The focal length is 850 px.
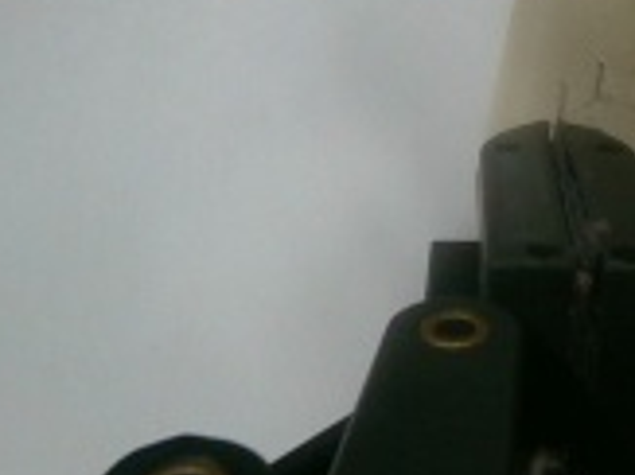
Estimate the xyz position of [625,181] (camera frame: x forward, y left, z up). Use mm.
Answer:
(89, -34, 6)

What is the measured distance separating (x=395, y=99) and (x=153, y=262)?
0.184 ft

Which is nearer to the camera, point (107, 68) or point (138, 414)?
point (138, 414)

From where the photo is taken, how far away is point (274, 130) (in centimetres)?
17.4

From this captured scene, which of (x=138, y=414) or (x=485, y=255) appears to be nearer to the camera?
(x=485, y=255)

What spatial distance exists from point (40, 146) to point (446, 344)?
13.3cm

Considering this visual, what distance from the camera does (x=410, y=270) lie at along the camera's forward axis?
156 millimetres

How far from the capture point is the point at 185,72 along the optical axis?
0.184m

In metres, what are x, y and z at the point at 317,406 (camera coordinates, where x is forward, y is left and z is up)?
(0.150, -0.001, -0.029)

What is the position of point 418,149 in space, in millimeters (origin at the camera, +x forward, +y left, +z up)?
(165, -20, 17)

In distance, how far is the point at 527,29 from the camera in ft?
0.462

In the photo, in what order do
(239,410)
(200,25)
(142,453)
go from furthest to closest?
(200,25) > (239,410) > (142,453)

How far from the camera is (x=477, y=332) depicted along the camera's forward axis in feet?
0.242

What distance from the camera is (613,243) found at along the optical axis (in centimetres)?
7.8

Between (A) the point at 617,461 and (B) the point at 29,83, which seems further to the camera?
(B) the point at 29,83

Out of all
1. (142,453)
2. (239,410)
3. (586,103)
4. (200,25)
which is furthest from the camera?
(200,25)

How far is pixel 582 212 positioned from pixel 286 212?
88mm

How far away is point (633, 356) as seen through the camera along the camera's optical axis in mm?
77

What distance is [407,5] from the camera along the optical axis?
0.180 meters

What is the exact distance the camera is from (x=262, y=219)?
16.7 cm

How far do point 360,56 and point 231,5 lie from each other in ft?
0.108

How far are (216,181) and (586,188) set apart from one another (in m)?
0.098
